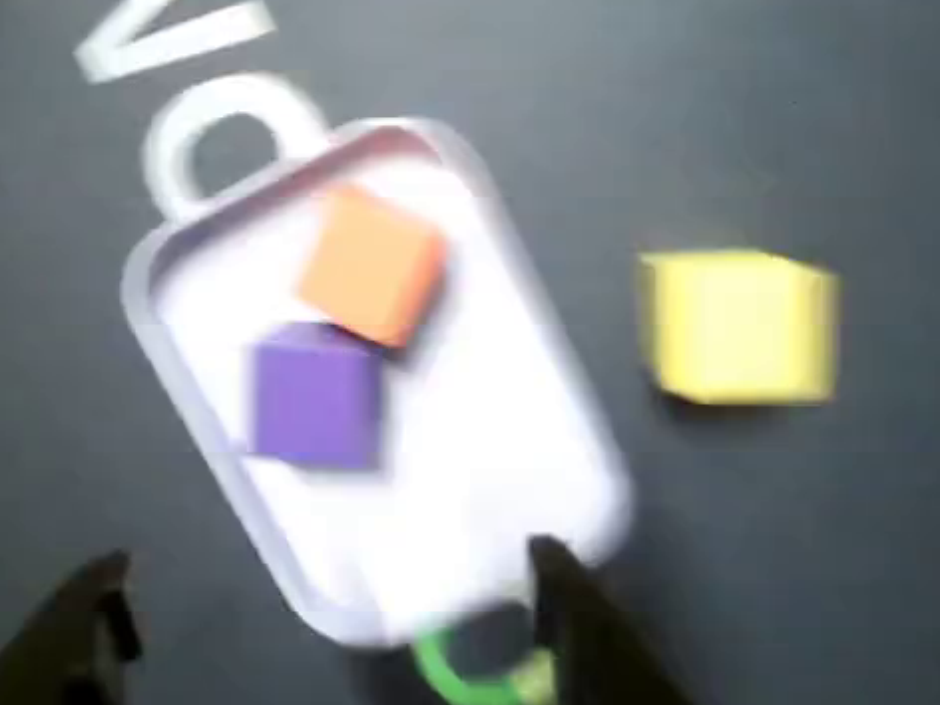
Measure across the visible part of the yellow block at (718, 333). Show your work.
Physical span ≈ 4.2 cm
Edge pixels: (640, 333), (837, 333)
Apparent span = 837 − 640 = 197 px
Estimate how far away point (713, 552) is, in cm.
16.7
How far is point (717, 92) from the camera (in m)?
0.15
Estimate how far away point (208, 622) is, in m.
0.18
